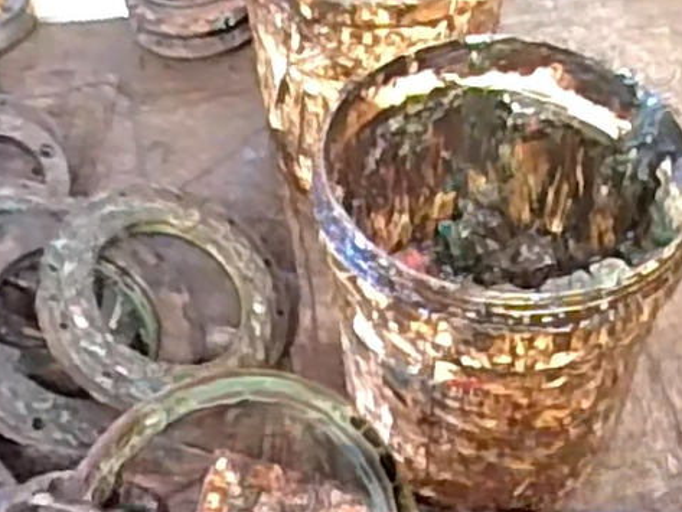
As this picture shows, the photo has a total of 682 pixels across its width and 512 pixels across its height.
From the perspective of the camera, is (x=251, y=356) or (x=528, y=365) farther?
(x=251, y=356)

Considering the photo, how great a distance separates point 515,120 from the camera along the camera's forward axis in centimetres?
87.1

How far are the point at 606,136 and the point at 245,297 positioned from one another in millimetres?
398

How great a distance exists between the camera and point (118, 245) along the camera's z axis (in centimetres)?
96.8

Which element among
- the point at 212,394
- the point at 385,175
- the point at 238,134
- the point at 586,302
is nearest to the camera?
the point at 212,394

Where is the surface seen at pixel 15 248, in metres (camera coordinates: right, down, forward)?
(-0.303, -0.007, 0.930)

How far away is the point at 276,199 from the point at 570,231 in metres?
0.377

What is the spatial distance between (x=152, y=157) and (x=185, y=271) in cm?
19.5

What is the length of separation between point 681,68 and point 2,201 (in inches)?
33.54

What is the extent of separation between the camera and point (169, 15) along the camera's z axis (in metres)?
1.300

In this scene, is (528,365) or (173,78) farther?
(173,78)

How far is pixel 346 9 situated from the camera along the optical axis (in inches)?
36.28

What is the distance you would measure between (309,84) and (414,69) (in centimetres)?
21.4

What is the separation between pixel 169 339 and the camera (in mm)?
987

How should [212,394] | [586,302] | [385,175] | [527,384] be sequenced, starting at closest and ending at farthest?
[212,394], [586,302], [527,384], [385,175]

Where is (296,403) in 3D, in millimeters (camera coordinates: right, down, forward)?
(-22, 74, 494)

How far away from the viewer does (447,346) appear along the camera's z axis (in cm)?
69.8

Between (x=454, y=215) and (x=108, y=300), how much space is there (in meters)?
0.360

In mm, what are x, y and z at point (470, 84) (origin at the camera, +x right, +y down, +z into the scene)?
(115, -152, 854)

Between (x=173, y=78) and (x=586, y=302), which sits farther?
(x=173, y=78)

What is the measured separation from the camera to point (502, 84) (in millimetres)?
850

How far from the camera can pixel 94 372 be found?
89.0cm

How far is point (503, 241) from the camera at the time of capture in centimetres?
95.0
